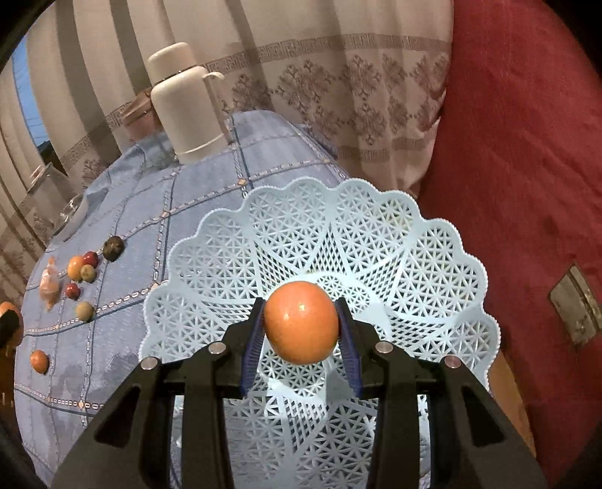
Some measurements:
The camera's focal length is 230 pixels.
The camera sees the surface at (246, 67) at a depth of 19.3 in.
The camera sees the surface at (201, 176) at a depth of 13.4 in.
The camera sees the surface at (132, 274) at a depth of 9.3 in.
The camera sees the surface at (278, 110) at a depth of 22.5 in.
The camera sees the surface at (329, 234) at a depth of 7.7 in.
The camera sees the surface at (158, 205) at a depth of 12.5 in.
